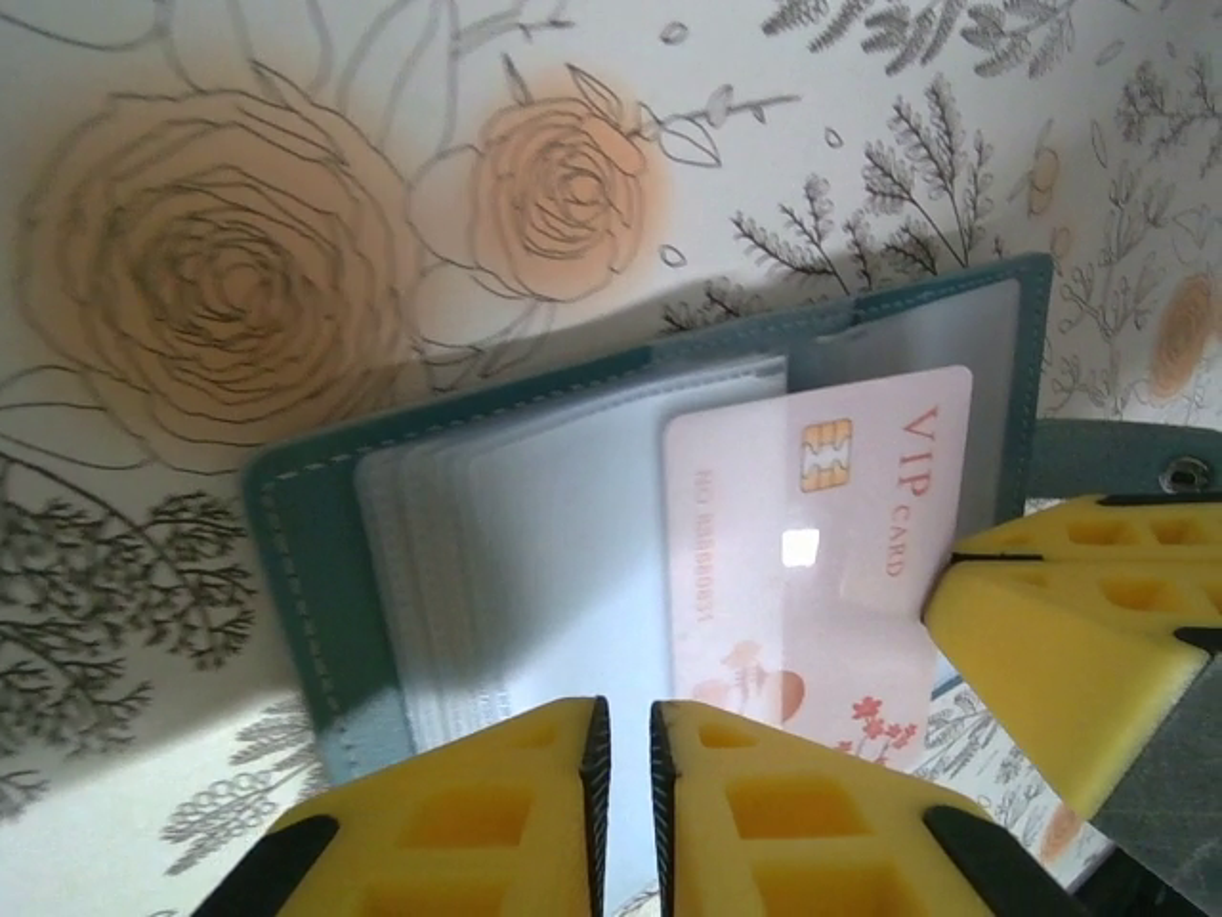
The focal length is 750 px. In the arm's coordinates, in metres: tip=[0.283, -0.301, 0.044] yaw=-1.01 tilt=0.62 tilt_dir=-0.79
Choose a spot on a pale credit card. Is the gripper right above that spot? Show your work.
Pale credit card: at (812, 501)
Spot straight below the gripper: (557, 663)
Error right in the image ≈ 0.043 m
Error up in the image ≈ 0.018 m
Image right, in the arm's axes = (cos(yaw), sin(yaw)) = (cos(-1.01), sin(-1.01)) = (0.532, -0.847)
Image up, in the arm's axes = (-sin(yaw), cos(yaw)) = (0.847, 0.532)
Move = error right × image right + error up × image up = 0.043 × (0.532, -0.847) + 0.018 × (0.847, 0.532) = (0.038, -0.027) m
New position = tip + move = (0.283, -0.301) + (0.038, -0.027) = (0.321, -0.328) m
Distance to move = √(0.038² + (-0.027)²) = 0.047 m
Lined up (within 0.02 m)? 0.047 ≥ 0.02, so no
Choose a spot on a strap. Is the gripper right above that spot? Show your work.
Strap: at (1079, 457)
Spot straight below the gripper: (557, 663)
Error right in the image ≈ 0.131 m
Error up in the image ≈ 0.007 m
Image right, in the arm's axes = (cos(yaw), sin(yaw)) = (cos(-1.01), sin(-1.01)) = (0.532, -0.847)
Image up, in the arm's axes = (-sin(yaw), cos(yaw)) = (0.847, 0.532)
Move = error right × image right + error up × image up = 0.131 × (0.532, -0.847) + 0.007 × (0.847, 0.532) = (0.076, -0.107) m
New position = tip + move = (0.283, -0.301) + (0.076, -0.107) = (0.359, -0.408) m
Distance to move = √(0.076² + (-0.107)²) = 0.131 m
Lined up (within 0.02 m)? 0.131 ≥ 0.02, so no
